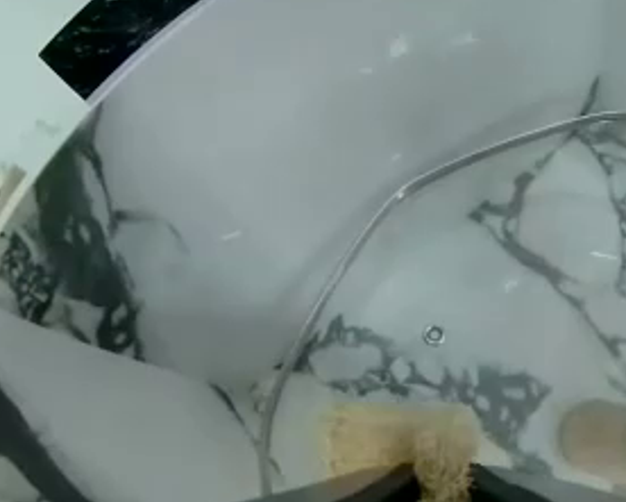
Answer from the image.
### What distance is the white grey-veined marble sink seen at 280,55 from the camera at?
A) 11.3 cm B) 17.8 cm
A

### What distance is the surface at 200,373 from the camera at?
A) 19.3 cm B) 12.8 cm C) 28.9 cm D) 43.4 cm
A

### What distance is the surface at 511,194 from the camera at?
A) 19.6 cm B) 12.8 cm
A

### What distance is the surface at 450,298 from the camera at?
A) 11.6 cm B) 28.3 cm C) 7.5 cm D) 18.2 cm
D

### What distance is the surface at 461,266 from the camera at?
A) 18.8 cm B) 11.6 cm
A

